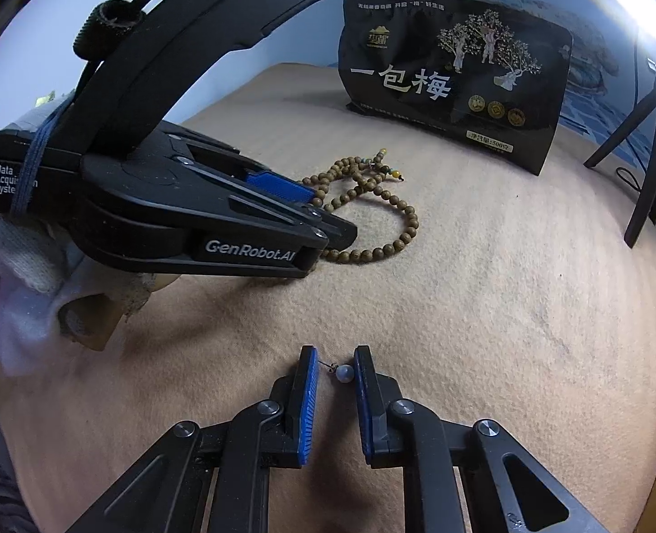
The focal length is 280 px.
distance from camera to the point at (x=354, y=83) - 26.2 cm
the point at (x=407, y=438) camera distance - 6.3 cm
depth to the point at (x=482, y=400) - 9.8 cm
depth reading for the point at (x=553, y=160) - 21.0 cm
